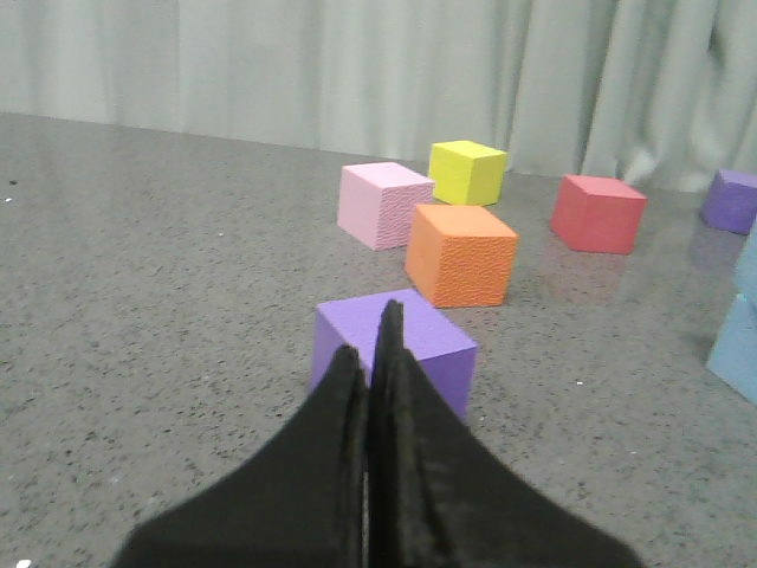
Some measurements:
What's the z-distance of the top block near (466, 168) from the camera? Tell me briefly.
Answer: The camera sees the top block near (466, 168) at a depth of 623 mm.
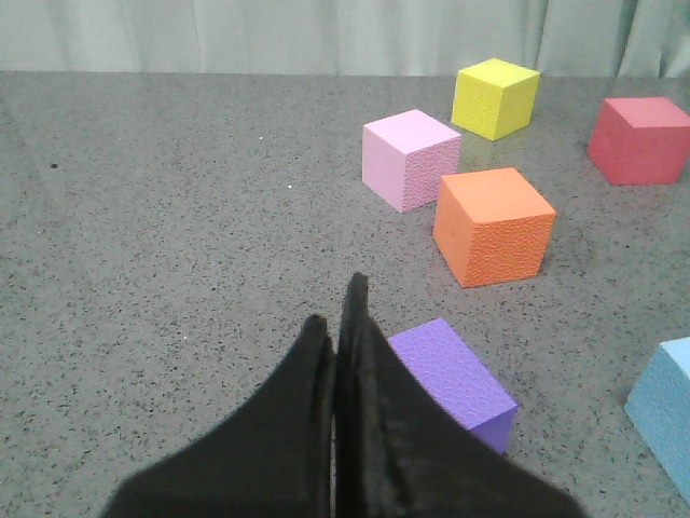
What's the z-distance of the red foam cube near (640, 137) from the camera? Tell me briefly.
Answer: The camera sees the red foam cube near (640, 137) at a depth of 463 mm.
